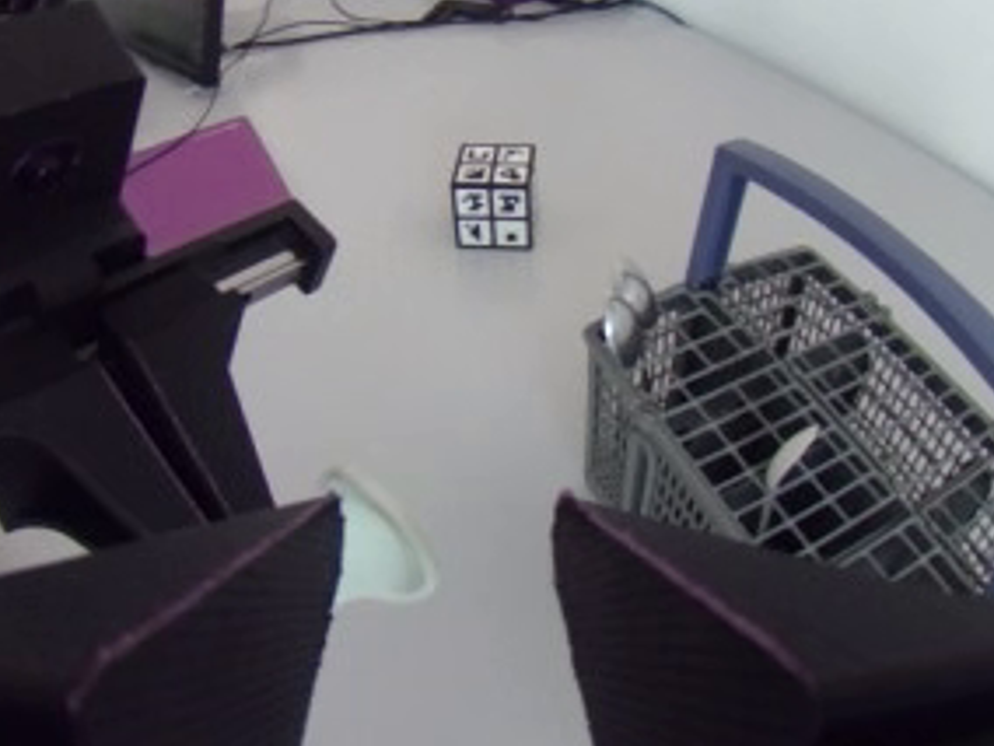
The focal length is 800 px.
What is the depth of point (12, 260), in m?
0.160
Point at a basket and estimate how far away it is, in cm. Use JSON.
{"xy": [911, 432], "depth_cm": 31.2}
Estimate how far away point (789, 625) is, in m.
0.066
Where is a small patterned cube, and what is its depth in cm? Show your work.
Location: (498, 194)
Endpoints: (491, 145), (491, 250)
Span in the image = 250 - 145 = 105 px
Actual span ~ 8.2 cm
Distance from the camera = focal length * actual span / span in the image = 800 * 8.2 / 105 = 62.5 cm
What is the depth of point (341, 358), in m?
0.551
